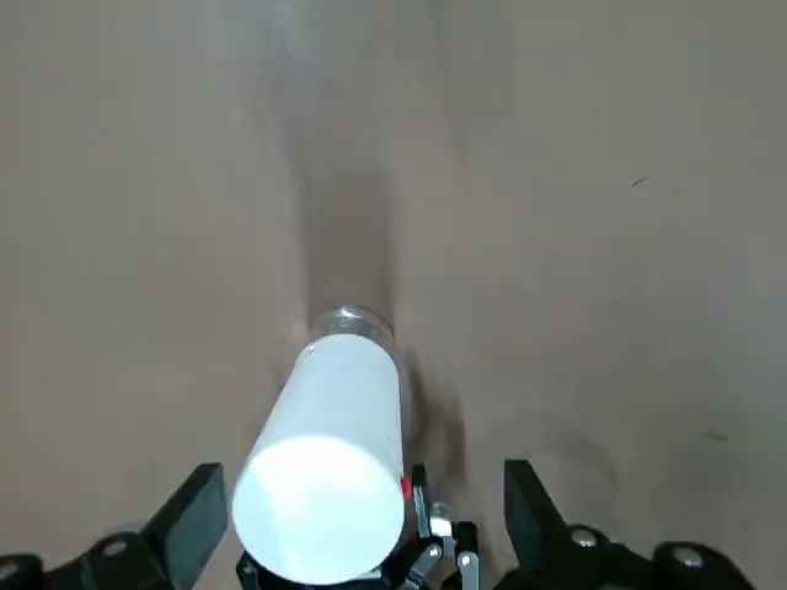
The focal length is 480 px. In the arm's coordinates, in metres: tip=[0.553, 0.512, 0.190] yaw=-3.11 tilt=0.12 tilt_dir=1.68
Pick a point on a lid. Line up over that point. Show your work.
Lid: at (326, 492)
Going straight down, the gripper lands at: (370, 447)
Offset right in the image ≈ -0.014 m
Offset up in the image ≈ -0.011 m
Image right, in the arm's axes = (cos(yaw), sin(yaw)) = (cos(-3.11), sin(-3.11)) = (-1.000, -0.032)
Image up, in the arm's axes = (-sin(yaw), cos(yaw)) = (0.032, -1.000)
Move = offset right × image right + offset up × image up = -0.014 × (-1.000, -0.032) + (-0.011) × (0.032, -1.000) = (0.014, 0.011) m
New position = tip + move = (0.553, 0.512) + (0.014, 0.011) = (0.567, 0.523) m
Distance to move = √(0.014² + 0.011²) = 0.018 m
Lined up already (within 0.02 m)? 0.018 < 0.02, so yes
